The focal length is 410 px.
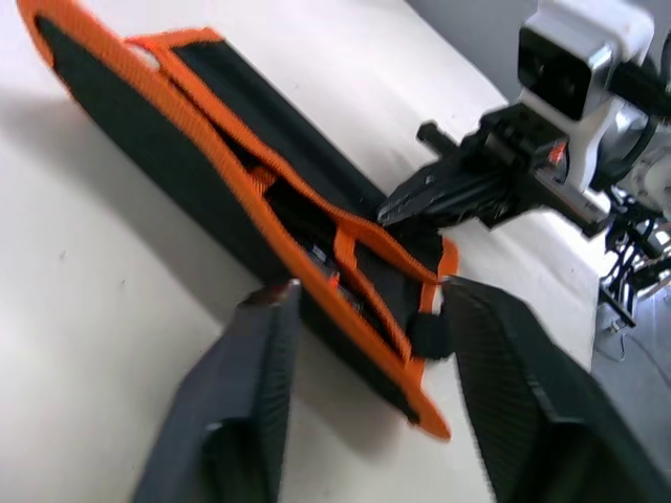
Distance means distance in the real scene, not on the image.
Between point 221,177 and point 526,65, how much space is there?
0.533 feet

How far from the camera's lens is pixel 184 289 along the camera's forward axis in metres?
0.133

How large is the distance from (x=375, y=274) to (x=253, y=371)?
0.126 m

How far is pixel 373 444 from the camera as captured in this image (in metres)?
0.135

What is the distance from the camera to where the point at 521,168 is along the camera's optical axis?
0.210m

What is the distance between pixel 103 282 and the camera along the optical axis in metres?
0.120

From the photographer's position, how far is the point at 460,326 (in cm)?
8.8

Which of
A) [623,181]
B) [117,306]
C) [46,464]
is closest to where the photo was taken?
[46,464]

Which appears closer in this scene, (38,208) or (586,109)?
(38,208)

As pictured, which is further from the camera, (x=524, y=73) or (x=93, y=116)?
(x=524, y=73)

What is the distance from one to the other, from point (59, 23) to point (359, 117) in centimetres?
19.5

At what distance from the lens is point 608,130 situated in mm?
225

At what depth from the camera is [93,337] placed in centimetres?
10.9

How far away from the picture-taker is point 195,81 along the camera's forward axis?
0.575 feet

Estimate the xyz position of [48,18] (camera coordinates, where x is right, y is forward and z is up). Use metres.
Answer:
(-0.079, 0.112, 0.064)

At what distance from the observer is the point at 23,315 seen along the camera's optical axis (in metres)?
0.103

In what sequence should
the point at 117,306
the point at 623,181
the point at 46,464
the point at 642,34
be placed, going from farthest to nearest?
the point at 623,181 > the point at 642,34 > the point at 117,306 > the point at 46,464

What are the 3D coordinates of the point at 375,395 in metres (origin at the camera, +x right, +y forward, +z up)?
(0.014, 0.147, -0.052)

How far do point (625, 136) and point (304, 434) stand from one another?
0.243 m

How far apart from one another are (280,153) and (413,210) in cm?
6.9

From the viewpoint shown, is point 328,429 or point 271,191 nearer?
point 328,429

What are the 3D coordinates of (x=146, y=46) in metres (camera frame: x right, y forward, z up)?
(-0.077, 0.167, 0.083)

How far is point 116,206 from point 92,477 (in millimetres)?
83
